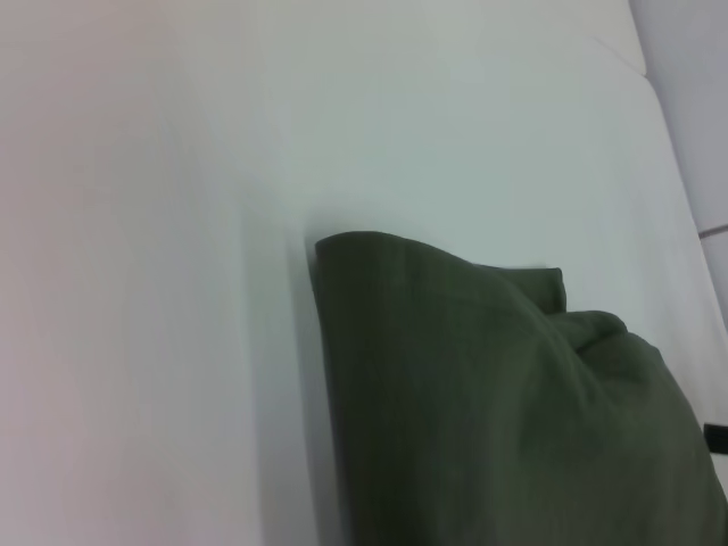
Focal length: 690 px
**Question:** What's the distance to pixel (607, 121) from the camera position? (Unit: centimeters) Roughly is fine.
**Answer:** 58 centimeters.

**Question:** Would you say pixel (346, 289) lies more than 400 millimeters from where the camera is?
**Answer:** No.

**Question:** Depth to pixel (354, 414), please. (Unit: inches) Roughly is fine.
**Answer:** 8 inches.

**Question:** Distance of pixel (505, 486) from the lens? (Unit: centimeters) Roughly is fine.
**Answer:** 22 centimeters.

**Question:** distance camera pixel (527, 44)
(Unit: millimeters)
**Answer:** 481 millimeters.

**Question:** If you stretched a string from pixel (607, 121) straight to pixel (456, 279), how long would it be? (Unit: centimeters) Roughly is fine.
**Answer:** 42 centimeters.

